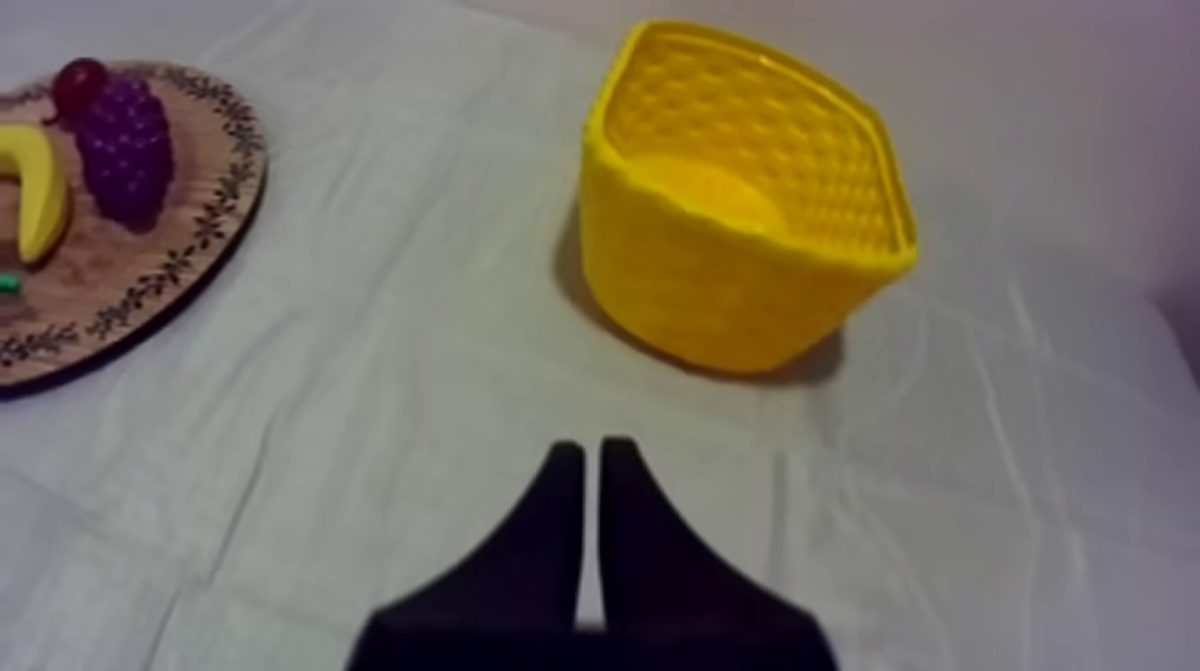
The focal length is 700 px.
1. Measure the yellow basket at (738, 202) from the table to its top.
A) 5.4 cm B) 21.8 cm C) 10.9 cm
C)
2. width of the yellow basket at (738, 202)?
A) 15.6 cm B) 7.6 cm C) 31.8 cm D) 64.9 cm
A)
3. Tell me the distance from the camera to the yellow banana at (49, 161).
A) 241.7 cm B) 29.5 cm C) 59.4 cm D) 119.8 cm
B)
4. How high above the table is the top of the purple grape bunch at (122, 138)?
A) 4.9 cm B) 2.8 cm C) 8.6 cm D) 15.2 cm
A)
